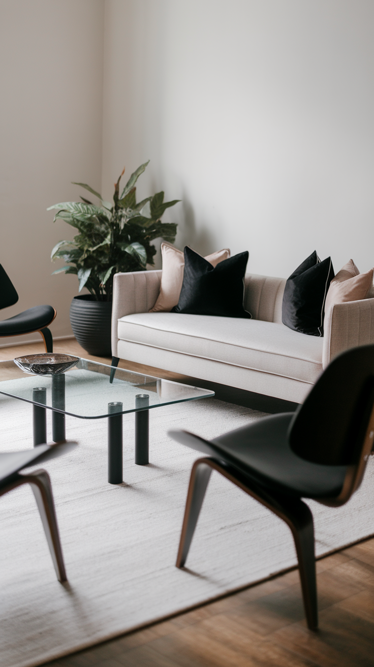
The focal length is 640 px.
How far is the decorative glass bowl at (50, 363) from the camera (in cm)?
308.4
